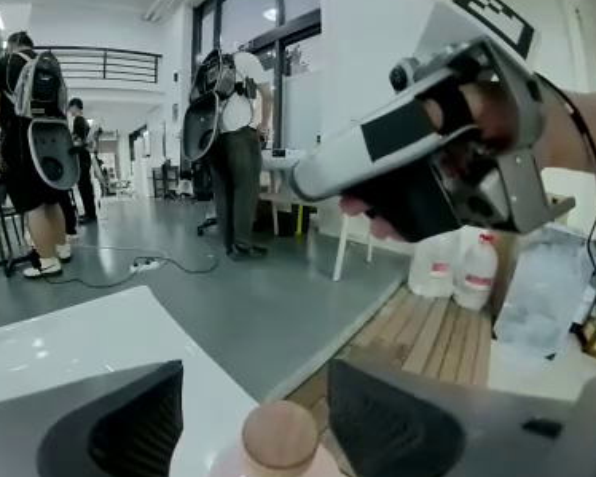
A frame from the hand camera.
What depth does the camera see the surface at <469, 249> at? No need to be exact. 1.7 metres
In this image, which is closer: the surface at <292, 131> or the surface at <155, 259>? The surface at <155, 259>
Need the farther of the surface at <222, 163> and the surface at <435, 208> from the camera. The surface at <222, 163>
